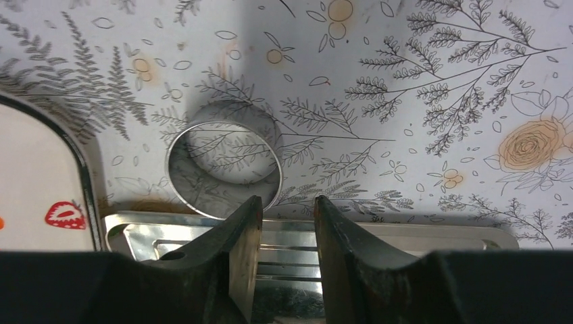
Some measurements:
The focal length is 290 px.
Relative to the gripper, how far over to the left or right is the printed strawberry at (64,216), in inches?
Left by 7.2 inches.
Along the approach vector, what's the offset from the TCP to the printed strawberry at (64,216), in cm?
3.7 centimetres.
